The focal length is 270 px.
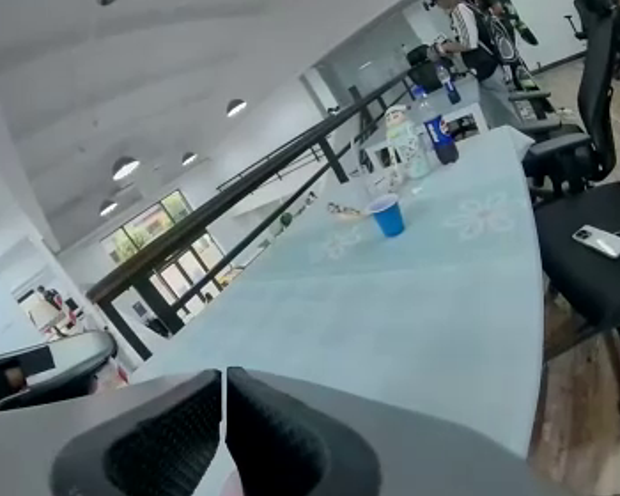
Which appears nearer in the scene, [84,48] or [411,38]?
[84,48]

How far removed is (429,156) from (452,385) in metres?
0.759

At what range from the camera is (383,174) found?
1.058 m

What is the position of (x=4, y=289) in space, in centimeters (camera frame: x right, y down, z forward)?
(-528.6, 88.3, 275.0)

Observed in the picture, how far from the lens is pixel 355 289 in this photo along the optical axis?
55.2 centimetres

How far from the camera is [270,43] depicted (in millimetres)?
4867

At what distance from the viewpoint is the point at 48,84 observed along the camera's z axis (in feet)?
6.735

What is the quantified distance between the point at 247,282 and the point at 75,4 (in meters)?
3.532

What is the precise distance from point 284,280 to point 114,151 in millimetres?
5942

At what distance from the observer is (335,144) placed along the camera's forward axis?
533.9 centimetres

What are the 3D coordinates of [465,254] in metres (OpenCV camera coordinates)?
(0.275, 0.013, 0.476)

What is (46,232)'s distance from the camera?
318.6 centimetres

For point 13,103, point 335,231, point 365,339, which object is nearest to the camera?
point 365,339

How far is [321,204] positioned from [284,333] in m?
0.709

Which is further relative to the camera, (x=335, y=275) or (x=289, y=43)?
(x=289, y=43)

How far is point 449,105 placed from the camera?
5.196ft

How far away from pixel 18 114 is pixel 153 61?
2.355m

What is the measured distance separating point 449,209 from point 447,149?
0.282 m

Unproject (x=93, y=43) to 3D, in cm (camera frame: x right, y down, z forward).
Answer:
(-258.8, -270.9, 212.5)

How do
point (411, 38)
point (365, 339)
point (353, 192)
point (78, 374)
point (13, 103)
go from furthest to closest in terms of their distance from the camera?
point (411, 38) → point (13, 103) → point (353, 192) → point (365, 339) → point (78, 374)

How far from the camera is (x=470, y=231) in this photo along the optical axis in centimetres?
52.0

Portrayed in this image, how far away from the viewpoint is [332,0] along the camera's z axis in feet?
13.424

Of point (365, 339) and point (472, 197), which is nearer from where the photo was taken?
point (365, 339)
